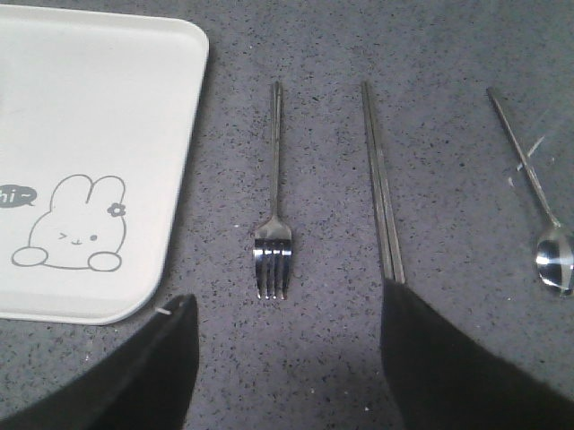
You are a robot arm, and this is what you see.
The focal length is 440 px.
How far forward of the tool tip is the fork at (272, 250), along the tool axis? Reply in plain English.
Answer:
Estimated 15.8 centimeters.
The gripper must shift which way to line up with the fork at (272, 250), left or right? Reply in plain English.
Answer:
The fork at (272, 250)? left.
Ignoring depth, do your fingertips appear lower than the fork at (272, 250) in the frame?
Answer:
Yes.
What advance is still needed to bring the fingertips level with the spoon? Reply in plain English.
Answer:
About 16.6 centimeters, forward only.
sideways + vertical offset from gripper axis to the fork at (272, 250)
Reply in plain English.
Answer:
Go 1.2 centimeters to the left and 5.7 centimeters down.
